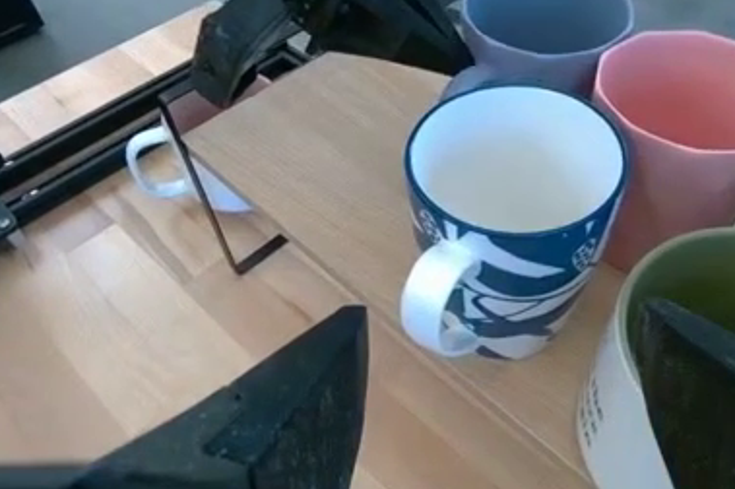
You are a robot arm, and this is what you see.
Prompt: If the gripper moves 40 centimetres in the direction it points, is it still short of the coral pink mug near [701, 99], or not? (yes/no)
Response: no

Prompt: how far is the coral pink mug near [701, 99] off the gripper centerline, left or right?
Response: right by 11.1 centimetres

